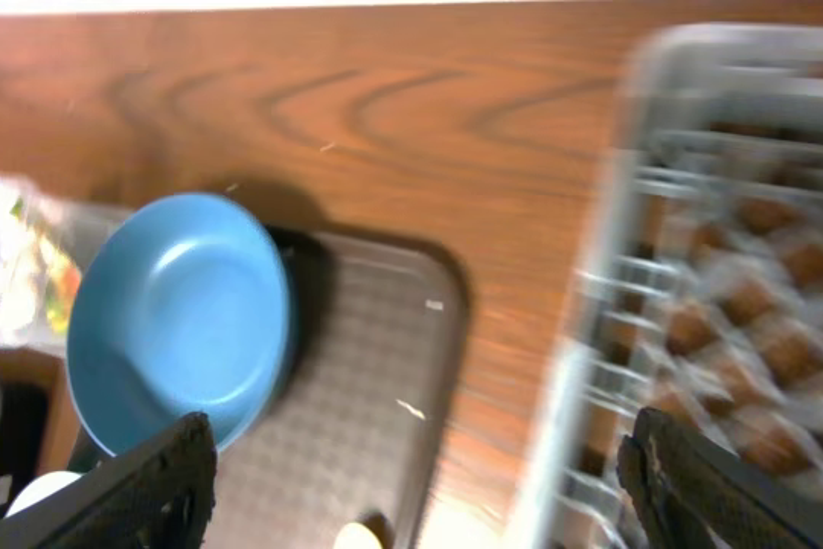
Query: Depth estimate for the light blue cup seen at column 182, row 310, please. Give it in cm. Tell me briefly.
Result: Estimated at 41.6cm.
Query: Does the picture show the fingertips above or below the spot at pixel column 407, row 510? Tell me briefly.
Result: The fingertips appear above the spot at pixel column 407, row 510 in the picture.
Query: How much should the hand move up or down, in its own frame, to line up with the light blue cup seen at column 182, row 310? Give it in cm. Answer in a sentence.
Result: Go 13.1cm down.
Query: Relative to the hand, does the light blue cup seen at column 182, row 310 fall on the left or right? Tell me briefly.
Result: Going by the photo, left.
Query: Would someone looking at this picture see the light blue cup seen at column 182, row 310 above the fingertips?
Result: Yes.
